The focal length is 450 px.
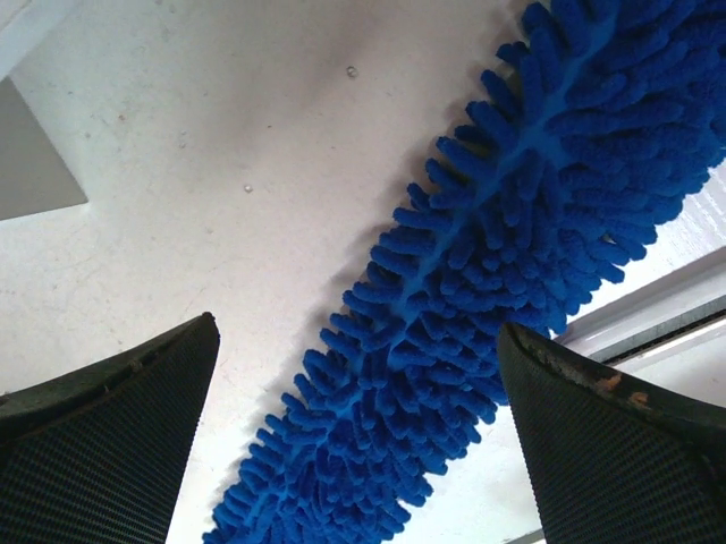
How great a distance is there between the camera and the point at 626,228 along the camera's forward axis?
170 mm

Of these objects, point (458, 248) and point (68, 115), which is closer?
point (458, 248)

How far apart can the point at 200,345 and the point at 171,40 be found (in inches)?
6.44

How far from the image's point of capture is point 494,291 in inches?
7.05

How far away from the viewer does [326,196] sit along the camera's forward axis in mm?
222

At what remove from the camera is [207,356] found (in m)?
0.141

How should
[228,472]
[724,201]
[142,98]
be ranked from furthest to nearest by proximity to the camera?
[228,472] > [142,98] > [724,201]

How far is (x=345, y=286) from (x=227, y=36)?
13.2 cm

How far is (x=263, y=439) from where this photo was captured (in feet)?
0.836

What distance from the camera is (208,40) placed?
0.212 metres

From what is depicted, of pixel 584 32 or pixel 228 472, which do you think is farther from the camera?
pixel 228 472

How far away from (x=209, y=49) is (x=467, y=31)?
0.395 ft

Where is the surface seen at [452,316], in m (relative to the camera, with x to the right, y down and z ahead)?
(0.038, 0.017, 0.189)

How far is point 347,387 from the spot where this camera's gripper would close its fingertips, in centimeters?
7.8

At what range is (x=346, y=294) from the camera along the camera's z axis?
0.682 ft

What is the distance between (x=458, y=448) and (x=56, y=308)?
266 mm

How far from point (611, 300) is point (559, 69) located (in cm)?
10.7

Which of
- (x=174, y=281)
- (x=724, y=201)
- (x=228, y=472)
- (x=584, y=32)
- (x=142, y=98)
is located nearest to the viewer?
(x=584, y=32)

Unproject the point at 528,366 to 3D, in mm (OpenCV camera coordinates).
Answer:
(46, 25, 125)

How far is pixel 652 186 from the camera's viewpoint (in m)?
0.158

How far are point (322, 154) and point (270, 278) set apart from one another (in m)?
0.073

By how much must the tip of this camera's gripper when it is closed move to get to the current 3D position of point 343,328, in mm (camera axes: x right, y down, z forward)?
(-7, 7, 64)

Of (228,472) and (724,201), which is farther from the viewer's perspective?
(228,472)

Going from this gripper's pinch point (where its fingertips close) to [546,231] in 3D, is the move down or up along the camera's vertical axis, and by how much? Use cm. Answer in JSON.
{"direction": "up", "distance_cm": 3.4}

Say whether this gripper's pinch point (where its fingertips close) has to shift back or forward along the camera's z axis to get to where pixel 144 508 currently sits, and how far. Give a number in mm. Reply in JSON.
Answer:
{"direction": "back", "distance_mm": 47}

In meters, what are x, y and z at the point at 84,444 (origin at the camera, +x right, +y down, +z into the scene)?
(-0.050, 0.030, 0.080)

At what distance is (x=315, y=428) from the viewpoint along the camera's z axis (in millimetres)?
238
